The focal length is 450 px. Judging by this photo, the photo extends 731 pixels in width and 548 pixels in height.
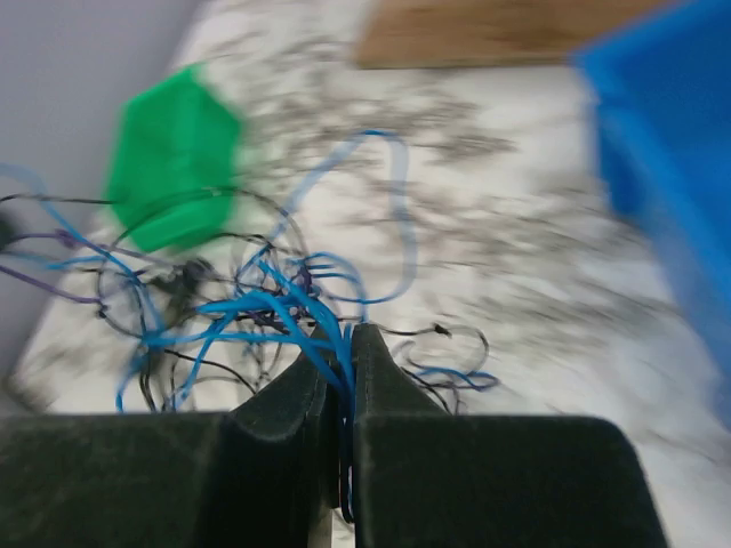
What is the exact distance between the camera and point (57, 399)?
0.484 meters

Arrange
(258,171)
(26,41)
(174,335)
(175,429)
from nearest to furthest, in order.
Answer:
1. (175,429)
2. (174,335)
3. (258,171)
4. (26,41)

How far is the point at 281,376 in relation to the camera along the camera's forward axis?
9.8cm

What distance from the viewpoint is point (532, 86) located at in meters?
0.356

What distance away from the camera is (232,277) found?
42.9cm

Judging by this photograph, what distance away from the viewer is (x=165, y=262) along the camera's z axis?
481 mm

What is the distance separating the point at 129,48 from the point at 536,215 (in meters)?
0.721

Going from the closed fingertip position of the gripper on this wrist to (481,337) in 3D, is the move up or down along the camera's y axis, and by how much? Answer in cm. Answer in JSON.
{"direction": "down", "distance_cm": 2.2}

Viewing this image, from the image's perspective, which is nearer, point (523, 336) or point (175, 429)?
point (175, 429)

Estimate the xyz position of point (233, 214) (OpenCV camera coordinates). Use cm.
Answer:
(-13.9, -6.4, 46.0)

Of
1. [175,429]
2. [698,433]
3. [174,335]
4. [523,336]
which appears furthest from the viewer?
[174,335]

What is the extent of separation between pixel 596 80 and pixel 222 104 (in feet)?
1.248

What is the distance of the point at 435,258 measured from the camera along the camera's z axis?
34.2 cm

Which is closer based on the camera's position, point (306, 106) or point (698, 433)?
point (698, 433)

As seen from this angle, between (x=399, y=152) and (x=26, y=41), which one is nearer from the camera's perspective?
(x=399, y=152)

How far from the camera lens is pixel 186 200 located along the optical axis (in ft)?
1.424

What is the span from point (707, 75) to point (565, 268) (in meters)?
0.138

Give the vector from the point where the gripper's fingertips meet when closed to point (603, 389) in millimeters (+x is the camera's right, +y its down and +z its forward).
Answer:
(146, 48, 115)

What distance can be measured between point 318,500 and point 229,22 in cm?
67.4

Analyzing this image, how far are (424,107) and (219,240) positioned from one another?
0.238m

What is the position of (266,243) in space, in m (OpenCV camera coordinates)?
(-0.096, -0.031, 0.424)

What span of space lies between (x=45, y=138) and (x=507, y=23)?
0.636 metres

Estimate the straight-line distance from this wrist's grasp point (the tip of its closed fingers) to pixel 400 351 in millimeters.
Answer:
186

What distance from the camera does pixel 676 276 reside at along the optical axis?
0.817 feet

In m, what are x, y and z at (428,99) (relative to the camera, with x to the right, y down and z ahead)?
(0.054, -0.158, 0.399)

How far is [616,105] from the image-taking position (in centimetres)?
21.7

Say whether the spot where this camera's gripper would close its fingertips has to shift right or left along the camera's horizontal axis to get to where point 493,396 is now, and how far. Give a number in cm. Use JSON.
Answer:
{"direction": "right", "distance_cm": 8.7}
